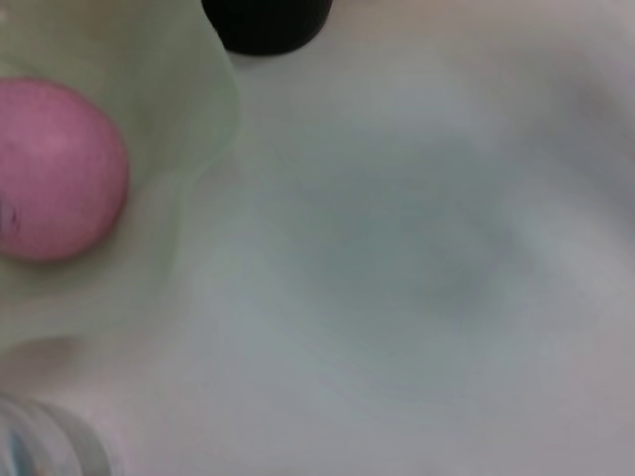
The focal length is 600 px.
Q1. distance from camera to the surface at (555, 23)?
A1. 33.8 cm

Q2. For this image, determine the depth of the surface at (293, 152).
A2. 28.2 cm

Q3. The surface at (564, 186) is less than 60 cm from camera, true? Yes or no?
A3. yes

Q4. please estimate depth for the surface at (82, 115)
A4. 21.5 cm

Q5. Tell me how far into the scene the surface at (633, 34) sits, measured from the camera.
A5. 34.6 cm

